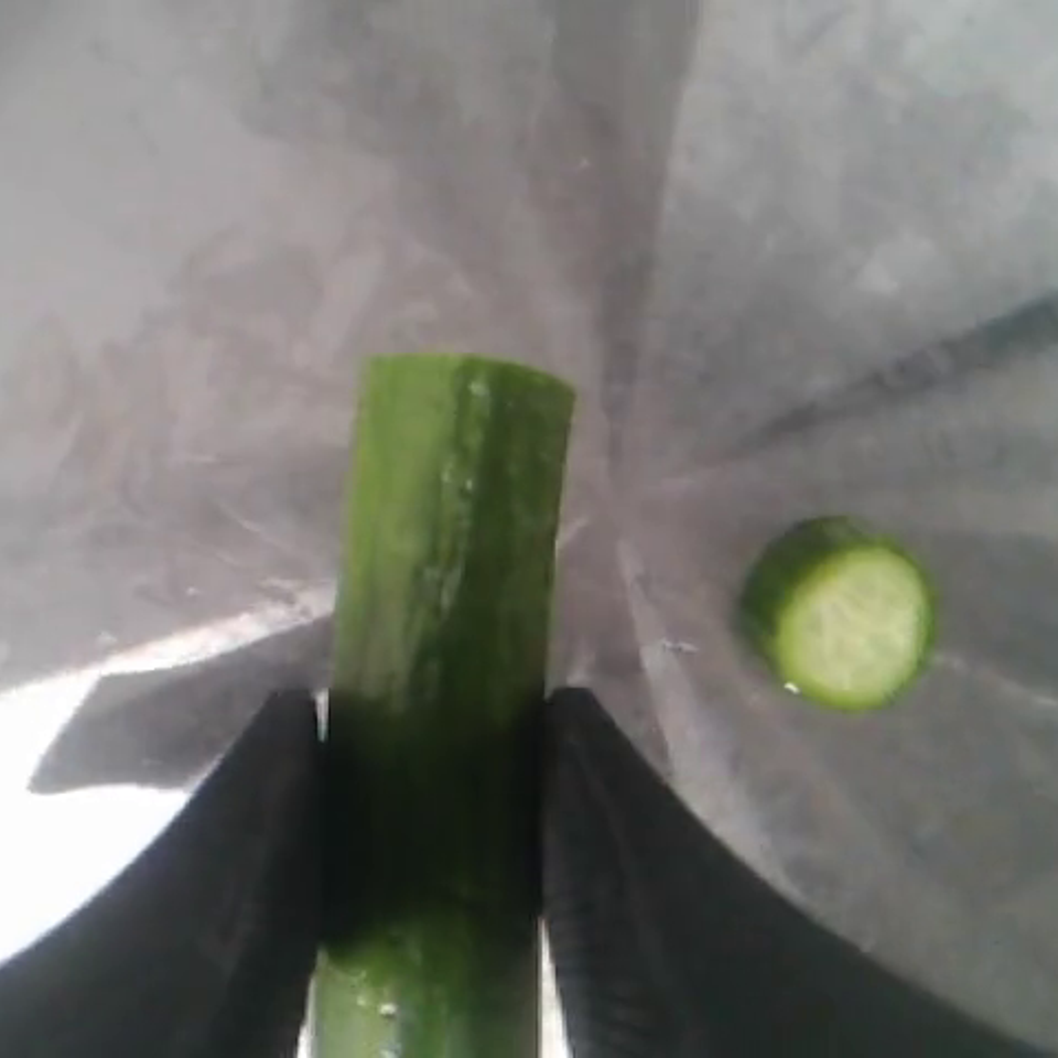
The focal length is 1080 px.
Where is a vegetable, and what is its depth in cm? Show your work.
Location: (446, 620)
Endpoints: (329, 702), (538, 715)
Size in the image = sqrt((538 - 329)^2 + (715 - 702)^2) = 209 px
True size: about 2.1 cm
Distance = focal length * true size / size in the image = 1080 * 2.1 / 209 = 10.9 cm
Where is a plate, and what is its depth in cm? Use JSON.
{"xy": [47, 331], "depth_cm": 15.6}
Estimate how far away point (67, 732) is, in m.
0.153
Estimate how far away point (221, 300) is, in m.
0.158
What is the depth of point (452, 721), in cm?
10.6
